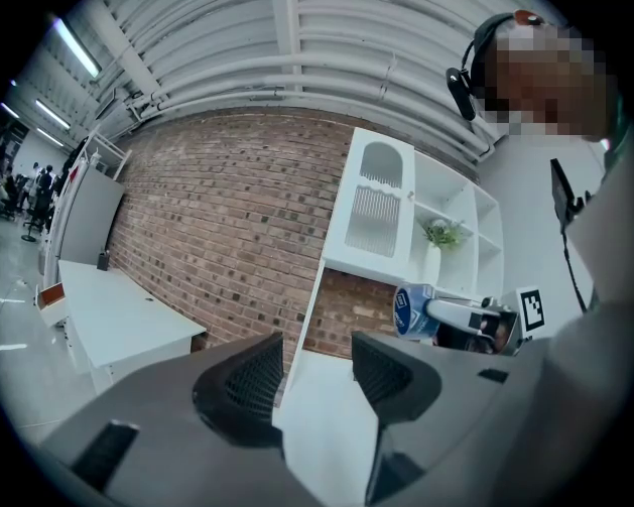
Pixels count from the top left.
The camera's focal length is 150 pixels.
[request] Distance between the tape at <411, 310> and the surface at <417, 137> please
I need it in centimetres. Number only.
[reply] 166.4
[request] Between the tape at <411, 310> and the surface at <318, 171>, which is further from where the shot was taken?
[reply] surface at <318, 171>
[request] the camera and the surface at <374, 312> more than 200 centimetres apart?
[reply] no
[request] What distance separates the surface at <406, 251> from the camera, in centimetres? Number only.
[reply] 51.4
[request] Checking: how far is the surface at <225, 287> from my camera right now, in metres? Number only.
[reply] 0.831
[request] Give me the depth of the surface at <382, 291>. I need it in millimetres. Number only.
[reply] 827
